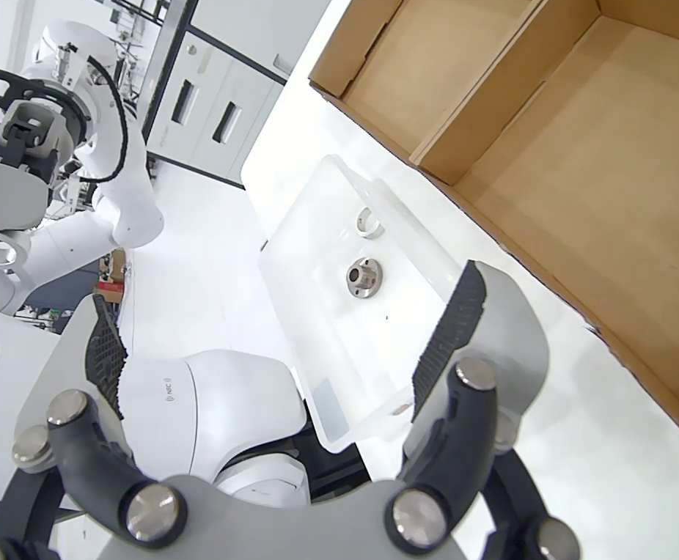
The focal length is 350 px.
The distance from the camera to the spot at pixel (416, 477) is 6.5 cm.
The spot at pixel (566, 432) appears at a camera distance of 29.8 cm.
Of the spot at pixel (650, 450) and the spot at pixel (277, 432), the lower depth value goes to the spot at pixel (650, 450).
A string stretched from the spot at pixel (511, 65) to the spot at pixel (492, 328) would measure 34.8 cm.
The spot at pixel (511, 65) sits 33.3 cm from the camera.
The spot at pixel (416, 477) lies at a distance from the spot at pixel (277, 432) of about 52.7 cm.
